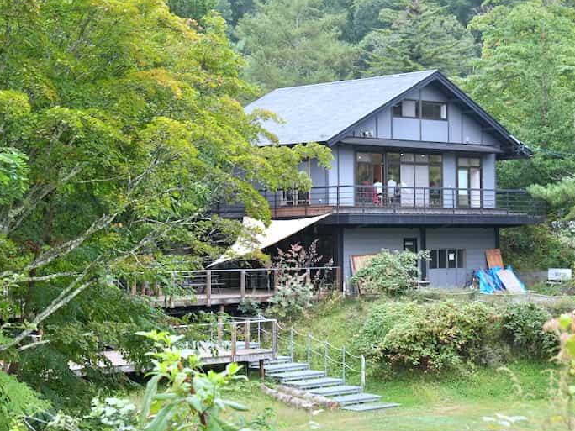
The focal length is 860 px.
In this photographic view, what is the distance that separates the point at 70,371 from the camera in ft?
39.5

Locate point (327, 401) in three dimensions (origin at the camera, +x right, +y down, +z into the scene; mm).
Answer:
(851, 3938, 18346)

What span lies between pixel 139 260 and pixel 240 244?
1.96 metres

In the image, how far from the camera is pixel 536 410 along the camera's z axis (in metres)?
2.74

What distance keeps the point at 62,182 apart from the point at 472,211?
20.8 meters

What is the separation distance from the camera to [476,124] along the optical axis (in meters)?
30.6

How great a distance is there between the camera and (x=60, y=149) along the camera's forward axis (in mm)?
10827

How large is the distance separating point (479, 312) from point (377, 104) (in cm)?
909

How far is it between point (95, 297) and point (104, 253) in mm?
803

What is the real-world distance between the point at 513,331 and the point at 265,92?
2877 cm

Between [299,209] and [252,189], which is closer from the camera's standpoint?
[252,189]

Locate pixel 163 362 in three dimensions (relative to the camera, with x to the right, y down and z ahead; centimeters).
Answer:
(-40, 48, 285)

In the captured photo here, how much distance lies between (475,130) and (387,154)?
12.6 ft

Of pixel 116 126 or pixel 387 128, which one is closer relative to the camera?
pixel 116 126

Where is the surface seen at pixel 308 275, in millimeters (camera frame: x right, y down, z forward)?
(605, 1763, 25157)

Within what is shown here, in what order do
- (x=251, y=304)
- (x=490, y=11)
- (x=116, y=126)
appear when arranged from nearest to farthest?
(x=116, y=126) → (x=251, y=304) → (x=490, y=11)

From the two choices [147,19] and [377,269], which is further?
[377,269]

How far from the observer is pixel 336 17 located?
57.1m

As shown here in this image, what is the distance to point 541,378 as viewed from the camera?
65.2 ft

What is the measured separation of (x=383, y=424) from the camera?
16.5 m

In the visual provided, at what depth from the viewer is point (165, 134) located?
10931 millimetres

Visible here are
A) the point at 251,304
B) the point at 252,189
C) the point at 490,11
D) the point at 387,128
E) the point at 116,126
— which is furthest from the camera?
the point at 490,11

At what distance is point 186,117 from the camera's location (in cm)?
1227
